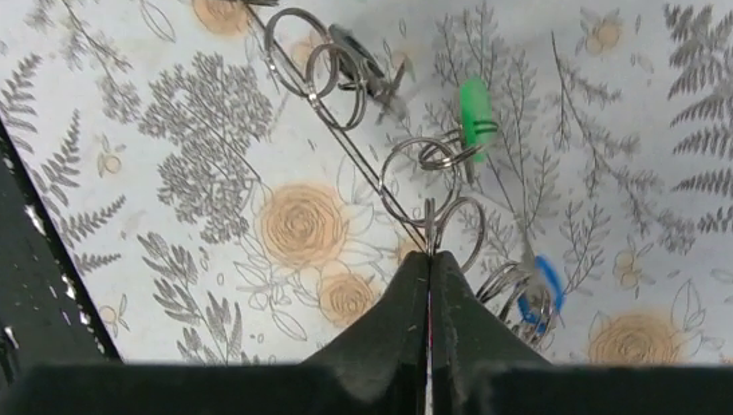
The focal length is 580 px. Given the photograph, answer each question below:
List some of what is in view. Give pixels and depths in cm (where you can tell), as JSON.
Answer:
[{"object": "blue-tagged key", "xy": [535, 291], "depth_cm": 27.2}, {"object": "black fob", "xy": [362, 66], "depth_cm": 25.9}, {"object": "green-tagged key", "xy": [475, 114], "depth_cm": 25.8}, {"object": "keyring", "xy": [349, 146]}]

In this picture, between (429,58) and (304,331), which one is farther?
(304,331)

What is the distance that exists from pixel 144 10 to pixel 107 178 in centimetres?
7.8

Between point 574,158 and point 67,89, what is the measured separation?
231mm

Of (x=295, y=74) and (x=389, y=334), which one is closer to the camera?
(x=389, y=334)

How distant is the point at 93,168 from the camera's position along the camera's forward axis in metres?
0.28

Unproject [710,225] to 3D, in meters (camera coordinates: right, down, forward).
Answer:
(0.163, 0.009, 0.258)

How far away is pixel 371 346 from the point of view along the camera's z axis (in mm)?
87

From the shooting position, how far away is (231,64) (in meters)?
0.27

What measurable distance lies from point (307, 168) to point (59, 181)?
0.376 feet

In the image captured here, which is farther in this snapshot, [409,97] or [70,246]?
[70,246]

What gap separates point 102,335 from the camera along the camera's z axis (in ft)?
0.97

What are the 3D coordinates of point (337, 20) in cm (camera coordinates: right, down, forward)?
(-1.2, -8.3, 25.7)

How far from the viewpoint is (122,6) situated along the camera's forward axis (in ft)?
0.87

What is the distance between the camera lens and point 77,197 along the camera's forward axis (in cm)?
28.3

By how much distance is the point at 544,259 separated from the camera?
0.27 m

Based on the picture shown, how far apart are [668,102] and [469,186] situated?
0.10 m

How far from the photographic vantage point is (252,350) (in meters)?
0.29
